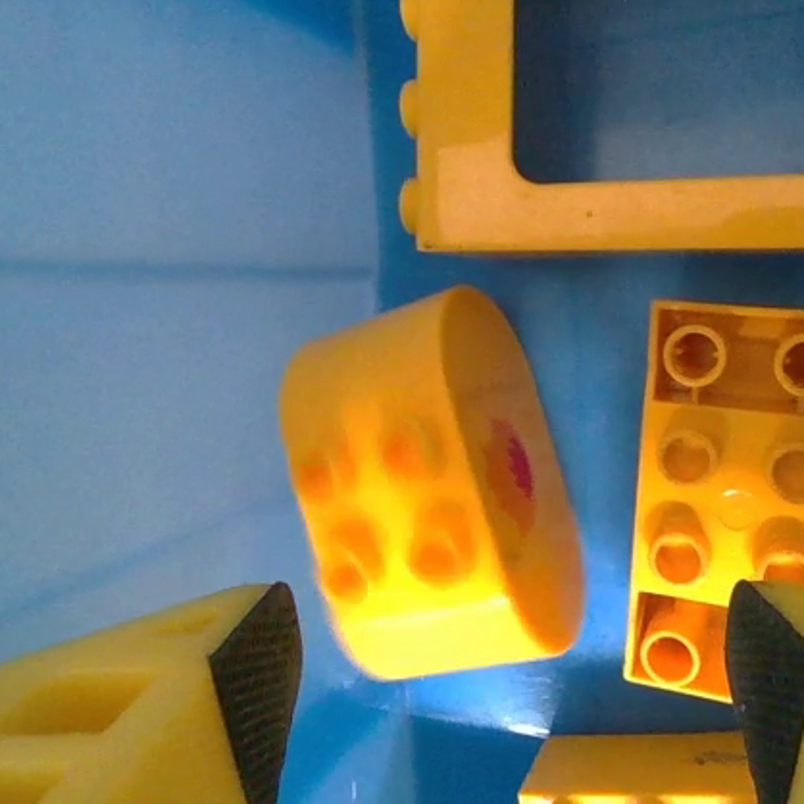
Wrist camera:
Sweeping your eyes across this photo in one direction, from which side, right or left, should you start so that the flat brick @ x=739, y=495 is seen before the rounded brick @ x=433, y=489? Right
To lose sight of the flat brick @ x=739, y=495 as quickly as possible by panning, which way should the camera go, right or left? Left
